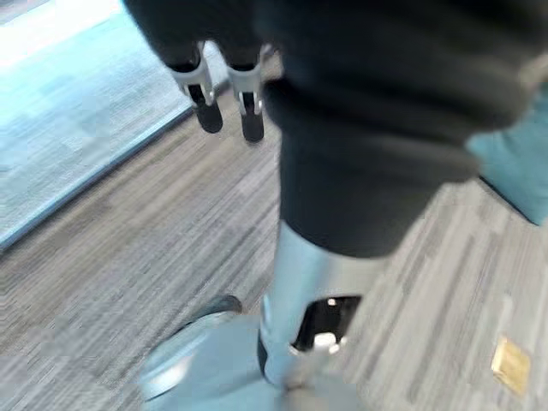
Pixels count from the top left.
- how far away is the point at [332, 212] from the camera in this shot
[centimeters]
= 6.9
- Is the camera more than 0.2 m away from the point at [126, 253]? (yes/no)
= yes
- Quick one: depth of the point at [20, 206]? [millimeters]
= 528
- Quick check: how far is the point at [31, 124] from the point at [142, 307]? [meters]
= 0.473
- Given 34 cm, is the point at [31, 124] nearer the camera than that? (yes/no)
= no
